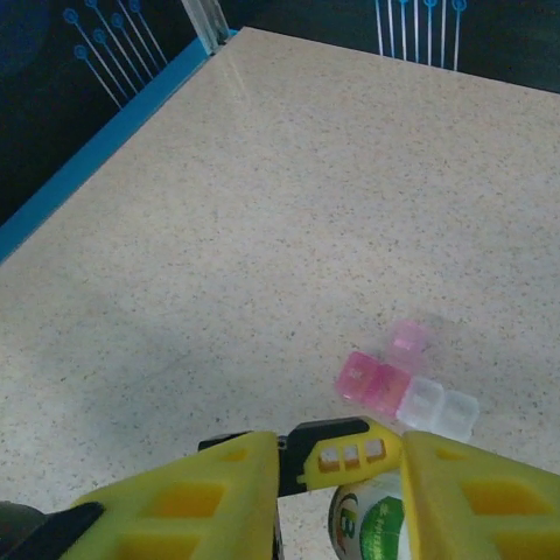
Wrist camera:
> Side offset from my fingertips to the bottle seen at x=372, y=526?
Right: 0.6 in.
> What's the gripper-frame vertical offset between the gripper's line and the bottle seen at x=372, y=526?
Down: 3.6 in.
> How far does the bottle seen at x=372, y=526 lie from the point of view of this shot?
7.0 in.
